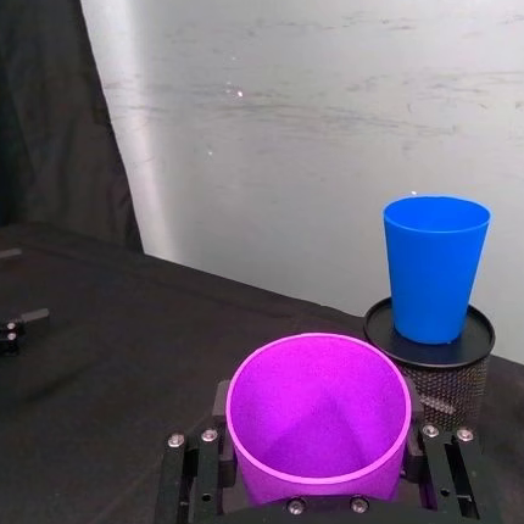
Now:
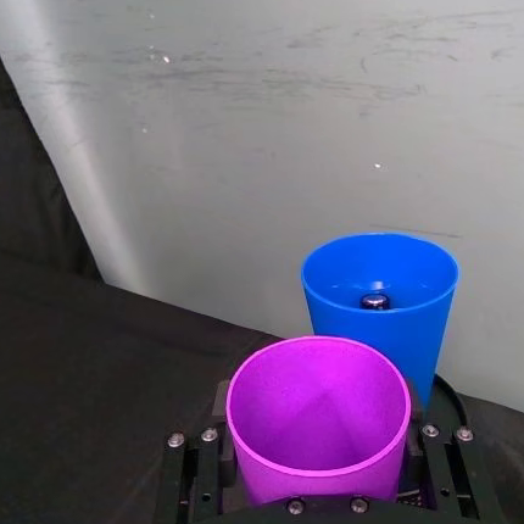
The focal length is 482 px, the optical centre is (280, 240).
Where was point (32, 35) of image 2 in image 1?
[124, 68]
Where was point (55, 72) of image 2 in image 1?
[139, 99]
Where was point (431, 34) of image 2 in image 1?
[468, 86]
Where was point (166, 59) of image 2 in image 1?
[240, 93]
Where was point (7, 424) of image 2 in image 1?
[116, 351]
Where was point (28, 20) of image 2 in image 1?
[123, 55]
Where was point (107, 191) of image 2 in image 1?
[166, 206]
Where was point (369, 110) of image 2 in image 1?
[411, 145]
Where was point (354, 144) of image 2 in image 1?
[395, 173]
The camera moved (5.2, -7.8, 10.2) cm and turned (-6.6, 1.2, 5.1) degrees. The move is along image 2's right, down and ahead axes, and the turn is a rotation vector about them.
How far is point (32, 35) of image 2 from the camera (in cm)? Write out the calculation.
In image 1: (124, 68)
Lens distortion: small
Without the rotation = (124, 68) rotated by (6.6, -1.2, -5.1) degrees = (87, 17)
Shift in x = 87 − 32 = 55 px
Pixels from centre = 87 − 280 = -193 px
Depth = (focal length × move right − pixels from centre × move ahead) / shift = (482 × 5.2 − (-193) × 10.2) / 55 = (2506.4 − (-1968.6)) / 55 = 4475 / 55 = 81.4 cm
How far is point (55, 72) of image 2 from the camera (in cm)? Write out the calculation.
In image 1: (139, 99)
Lens distortion: small
Without the rotation = (139, 99) rotated by (6.6, -1.2, -5.1) degrees = (107, 50)
Shift in x = 107 − 55 = 52 px
Pixels from centre = 107 − 280 = -173 px
Depth = (focal length × move right − pixels from centre × move ahead) / shift = (482 × 5.2 − (-173) × 10.2) / 52 = (2506.4 − (-1764.6)) / 52 = 4271 / 52 = 82.1 cm
